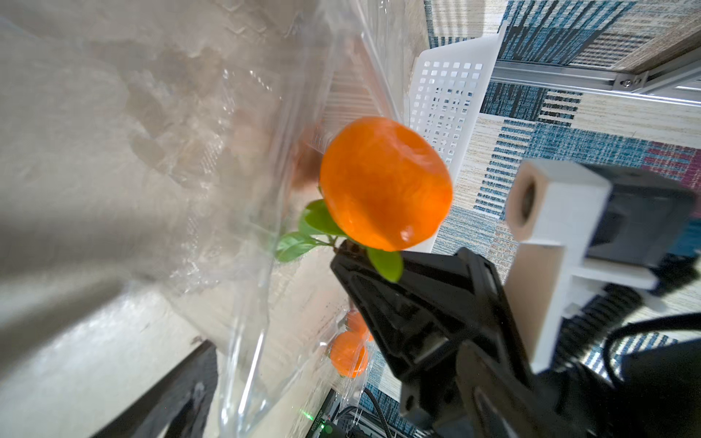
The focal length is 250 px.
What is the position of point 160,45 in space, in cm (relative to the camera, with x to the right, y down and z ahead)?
(-5.6, -4.9, 7.6)

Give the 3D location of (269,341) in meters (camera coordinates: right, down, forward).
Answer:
(-0.058, 0.101, 0.205)

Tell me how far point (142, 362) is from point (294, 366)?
20.9cm

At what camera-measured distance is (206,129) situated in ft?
0.32

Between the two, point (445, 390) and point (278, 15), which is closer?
point (278, 15)

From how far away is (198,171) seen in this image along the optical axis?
10.1 cm

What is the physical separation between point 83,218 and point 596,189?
17.4 cm

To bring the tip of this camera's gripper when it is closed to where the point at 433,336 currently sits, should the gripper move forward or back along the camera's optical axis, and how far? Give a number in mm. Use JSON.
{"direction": "forward", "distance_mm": 42}

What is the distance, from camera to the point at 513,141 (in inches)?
22.12

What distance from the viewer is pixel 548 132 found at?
1.751 feet

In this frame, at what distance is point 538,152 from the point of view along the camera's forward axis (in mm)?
545

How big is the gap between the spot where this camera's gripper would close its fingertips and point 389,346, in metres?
0.07

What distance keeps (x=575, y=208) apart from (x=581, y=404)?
11.5 cm

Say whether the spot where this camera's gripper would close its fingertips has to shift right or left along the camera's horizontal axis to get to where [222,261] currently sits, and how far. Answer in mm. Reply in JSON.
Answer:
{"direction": "left", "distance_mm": 61}

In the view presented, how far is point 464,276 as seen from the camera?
0.16 m

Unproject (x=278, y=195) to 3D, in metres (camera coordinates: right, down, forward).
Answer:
(-0.039, -0.010, 0.156)

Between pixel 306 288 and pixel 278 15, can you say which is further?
pixel 306 288

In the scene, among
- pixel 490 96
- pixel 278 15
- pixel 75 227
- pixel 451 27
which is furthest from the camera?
pixel 490 96

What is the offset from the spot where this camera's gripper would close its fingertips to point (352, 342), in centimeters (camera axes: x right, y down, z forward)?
(2.1, 14.5, 29.9)

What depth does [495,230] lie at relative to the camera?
600 millimetres

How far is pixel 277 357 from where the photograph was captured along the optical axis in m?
0.23

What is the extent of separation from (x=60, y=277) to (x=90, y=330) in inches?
0.88

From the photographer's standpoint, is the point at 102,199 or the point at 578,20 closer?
the point at 102,199

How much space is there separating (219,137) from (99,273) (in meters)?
0.06

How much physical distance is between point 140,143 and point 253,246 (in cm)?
8.0

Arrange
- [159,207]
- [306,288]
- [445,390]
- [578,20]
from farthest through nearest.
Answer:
[578,20]
[306,288]
[445,390]
[159,207]

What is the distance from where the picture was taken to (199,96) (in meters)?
0.09
